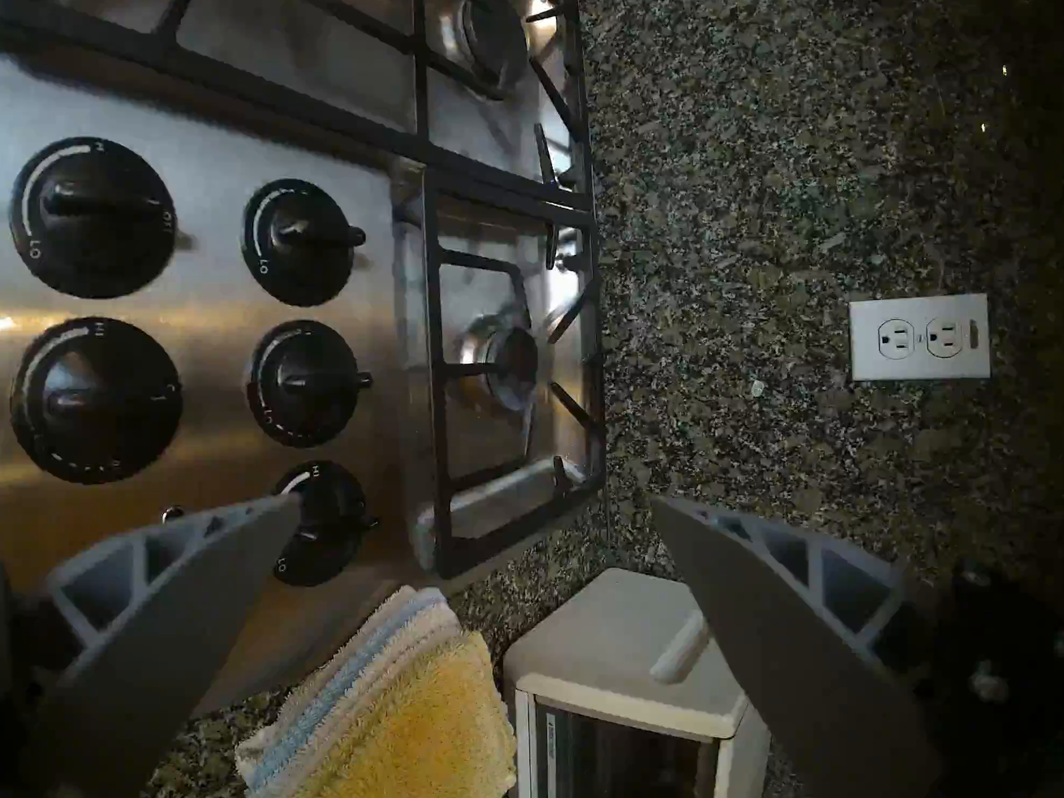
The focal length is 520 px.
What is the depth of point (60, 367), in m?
0.188
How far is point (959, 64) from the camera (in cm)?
34.8
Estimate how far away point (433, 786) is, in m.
0.234
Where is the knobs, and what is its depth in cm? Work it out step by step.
Position in the image: (95, 214)
Edge pixels: (11, 199), (175, 238)
Apparent span = √((175 - 11)² + (238 - 199)²) = 169 px
Real span ≈ 6.8 cm
Distance from the camera = focal length × real span / apparent span = 520 × 6.8 / 169 = 20.9 cm
